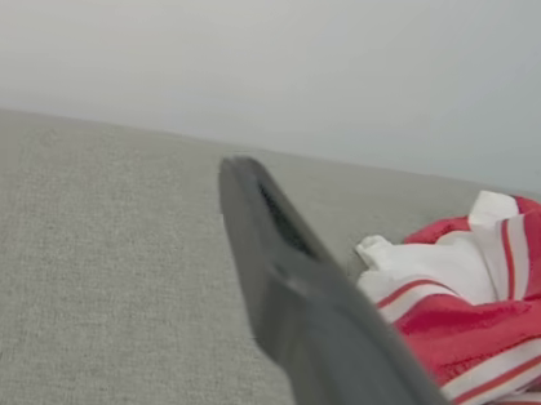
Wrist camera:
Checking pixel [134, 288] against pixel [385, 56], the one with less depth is pixel [134, 288].
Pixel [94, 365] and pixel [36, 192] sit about 147 mm from each other.
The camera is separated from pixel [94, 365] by 309 mm.
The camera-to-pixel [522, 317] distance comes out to 341 mm.
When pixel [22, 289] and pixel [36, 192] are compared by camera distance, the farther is pixel [36, 192].
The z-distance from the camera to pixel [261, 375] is 337 mm.
